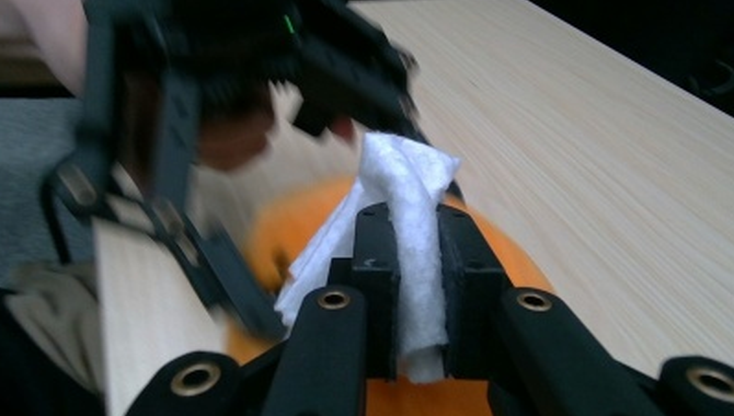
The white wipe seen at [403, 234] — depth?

Around 8.9 centimeters.

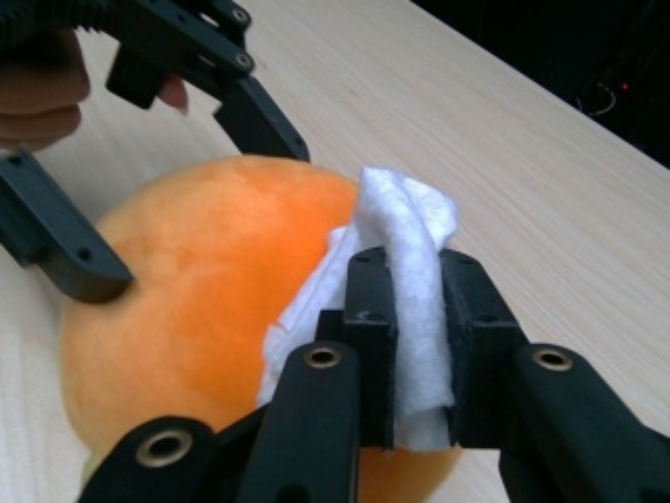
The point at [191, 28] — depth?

Around 15.9 centimeters.

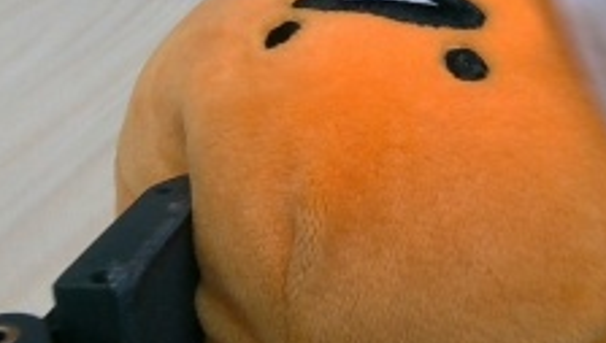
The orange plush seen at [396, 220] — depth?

Around 6.7 centimeters.

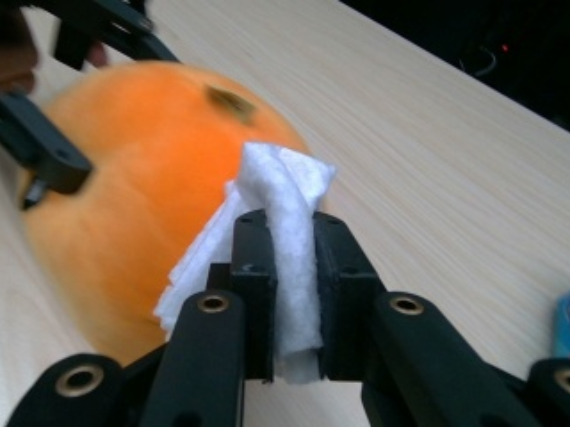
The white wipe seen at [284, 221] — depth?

Around 9.1 centimeters.

